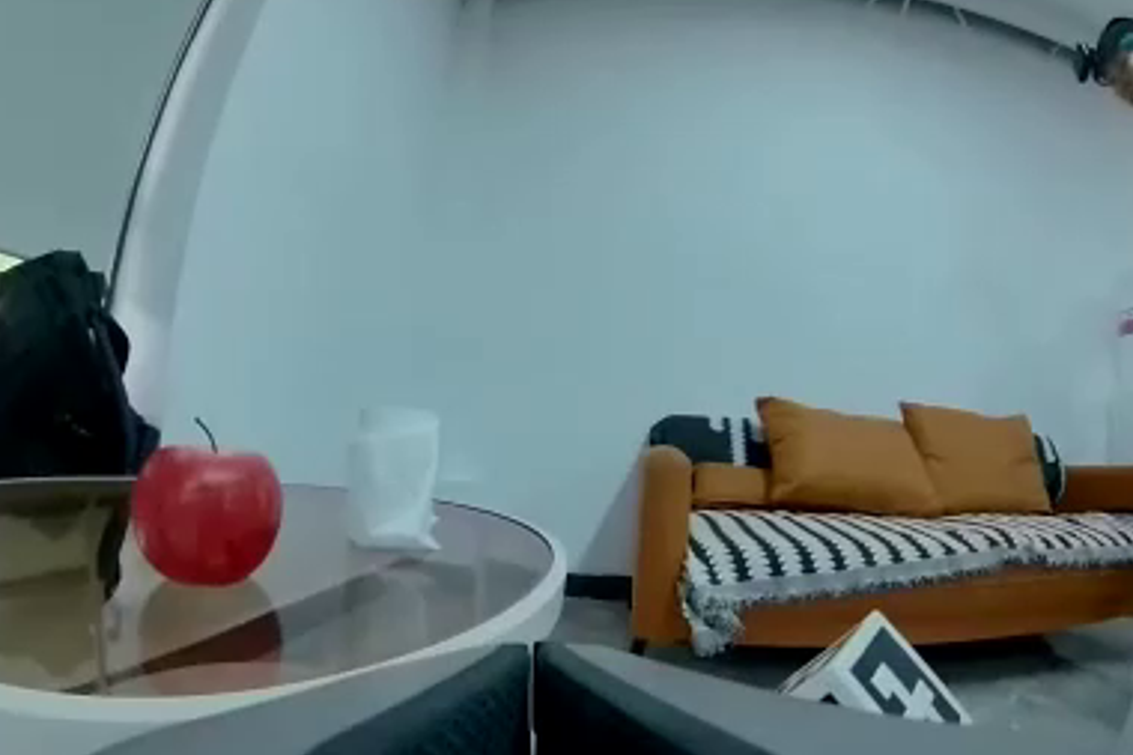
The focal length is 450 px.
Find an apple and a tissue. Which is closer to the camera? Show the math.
Apple: pixel (207, 514), depth ≈ 19.0 cm
Tissue: pixel (395, 475), depth ≈ 32.8 cm
Compare the depths: 19.0 < 32.8
Answer: apple
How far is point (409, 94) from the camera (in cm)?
141.3
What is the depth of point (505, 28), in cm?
176.9
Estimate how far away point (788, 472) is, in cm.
115.9
